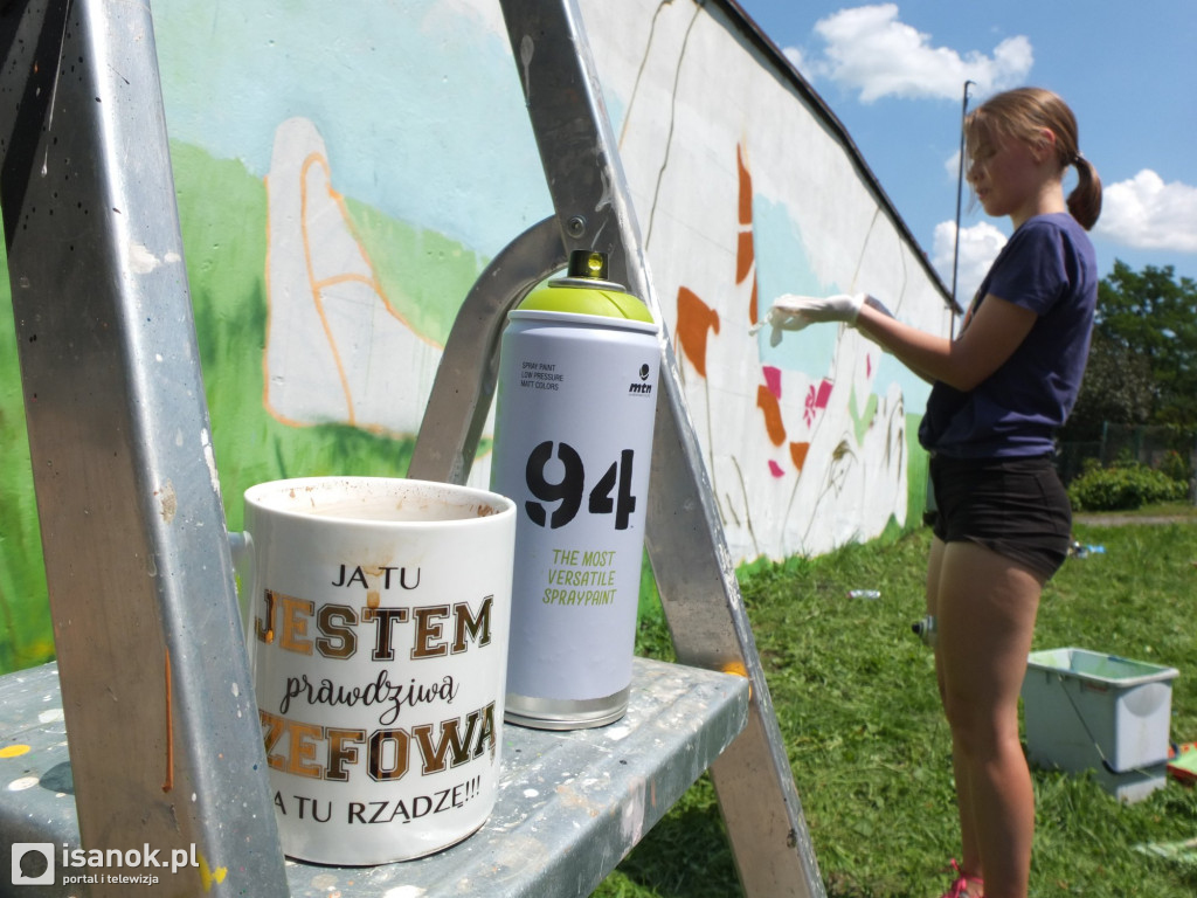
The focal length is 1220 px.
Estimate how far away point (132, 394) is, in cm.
33.6
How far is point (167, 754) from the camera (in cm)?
33.9
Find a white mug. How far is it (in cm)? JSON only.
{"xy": [379, 660], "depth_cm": 39.7}
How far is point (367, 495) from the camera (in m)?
0.464
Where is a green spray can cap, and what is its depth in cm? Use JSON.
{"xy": [587, 291], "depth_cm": 49.2}
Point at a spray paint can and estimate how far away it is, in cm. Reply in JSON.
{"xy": [574, 491], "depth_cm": 48.8}
